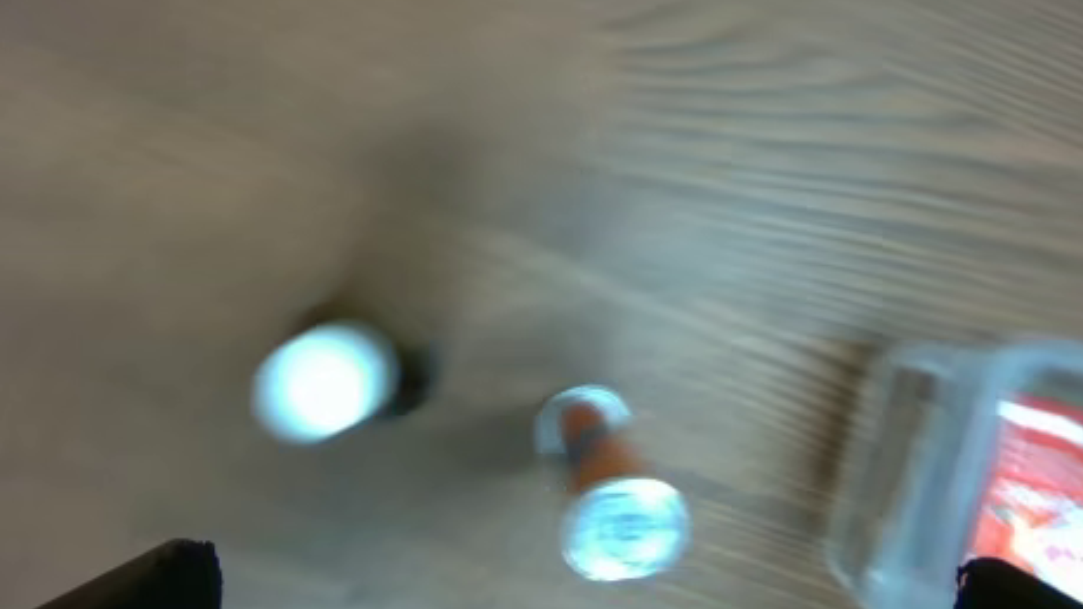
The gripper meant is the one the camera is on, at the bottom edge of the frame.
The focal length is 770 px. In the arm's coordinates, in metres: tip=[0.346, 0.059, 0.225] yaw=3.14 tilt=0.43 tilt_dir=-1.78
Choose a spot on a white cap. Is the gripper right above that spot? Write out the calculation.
White cap: at (326, 381)
Going straight down, the gripper lands at: (530, 372)
Gap right in the picture ≈ -0.059 m
Gap up in the picture ≈ 0.011 m
Picture right, in the arm's axes = (cos(yaw), sin(yaw)) = (cos(3.14), sin(3.14)) = (-1.000, 0.002)
Picture up, in the arm's axes = (-sin(yaw), cos(yaw)) = (-0.002, -1.000)
Move = gap right × picture right + gap up × picture up = -0.059 × (-1.000, 0.002) + 0.011 × (-0.002, -1.000) = (0.059, -0.011) m
Goal = tip + move = (0.346, 0.059) + (0.059, -0.011) = (0.405, 0.048) m
Length of the move = √(0.059² + (-0.011)²) = 0.060 m
Lined up (within 0.02 m)? 0.060 ≥ 0.02, so no
